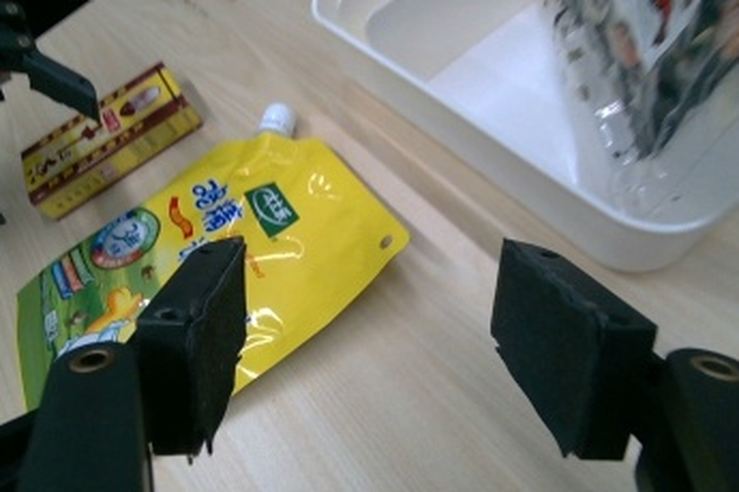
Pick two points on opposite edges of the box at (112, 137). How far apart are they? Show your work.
Physical size ≈ 11.9 cm
Edges: (27, 193), (180, 94)
Apparent size = √((180 - 27)² + (193 - 94)²) = 182 px
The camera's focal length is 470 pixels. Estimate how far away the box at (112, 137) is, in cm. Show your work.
Distance = focal length · physical size / apparent size = 470 · 11.9 / 182 = 30.7 cm
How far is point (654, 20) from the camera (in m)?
0.160
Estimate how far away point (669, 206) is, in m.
0.163
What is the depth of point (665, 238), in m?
0.151
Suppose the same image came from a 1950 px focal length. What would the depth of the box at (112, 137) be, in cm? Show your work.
Distance = focal length · physical size / apparent size = 1950 · 11.9 / 182 = 127.5 cm
